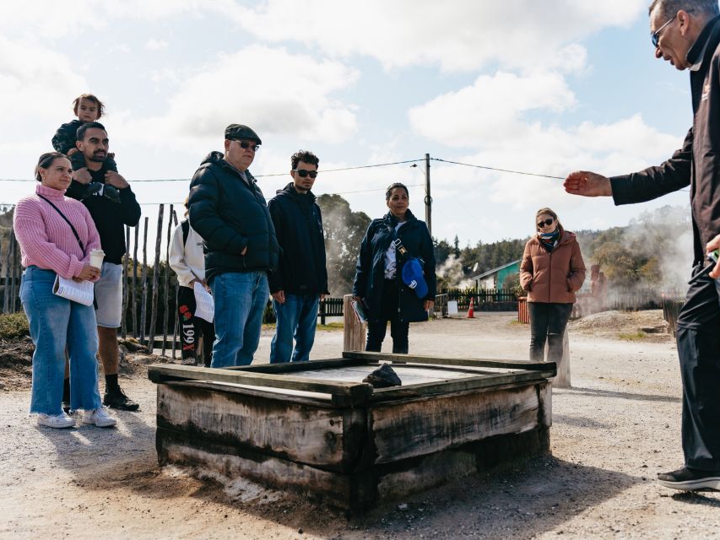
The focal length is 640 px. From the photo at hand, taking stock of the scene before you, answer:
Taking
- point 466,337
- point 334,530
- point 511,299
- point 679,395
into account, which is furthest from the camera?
point 511,299

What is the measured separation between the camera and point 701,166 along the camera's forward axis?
2.77 metres

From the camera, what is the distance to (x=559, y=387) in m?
7.03

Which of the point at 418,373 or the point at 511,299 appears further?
the point at 511,299

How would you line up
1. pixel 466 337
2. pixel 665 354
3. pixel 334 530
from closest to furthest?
pixel 334 530 → pixel 665 354 → pixel 466 337

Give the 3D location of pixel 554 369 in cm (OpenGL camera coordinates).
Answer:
(116, -60, -380)

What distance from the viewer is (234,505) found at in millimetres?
2972

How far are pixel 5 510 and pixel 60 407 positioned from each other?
5.88 feet

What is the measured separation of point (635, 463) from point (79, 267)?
3893mm

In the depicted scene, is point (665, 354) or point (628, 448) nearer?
point (628, 448)

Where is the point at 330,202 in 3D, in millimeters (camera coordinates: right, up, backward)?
(-2013, 4649, -43946)

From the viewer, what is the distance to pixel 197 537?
8.56 feet

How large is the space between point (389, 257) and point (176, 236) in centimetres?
197

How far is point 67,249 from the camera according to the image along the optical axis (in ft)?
15.4

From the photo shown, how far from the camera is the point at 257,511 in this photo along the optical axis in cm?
287

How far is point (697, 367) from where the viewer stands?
2.84m

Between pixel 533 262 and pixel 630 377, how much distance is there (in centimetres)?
263

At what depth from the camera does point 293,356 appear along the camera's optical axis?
19.5 ft

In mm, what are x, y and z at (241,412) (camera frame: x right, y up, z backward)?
(-570, -688, -3116)

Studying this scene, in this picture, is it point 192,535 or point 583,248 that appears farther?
point 583,248

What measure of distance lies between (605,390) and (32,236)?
5.72 meters

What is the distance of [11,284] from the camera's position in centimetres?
1192

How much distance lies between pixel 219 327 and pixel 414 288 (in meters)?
2.07
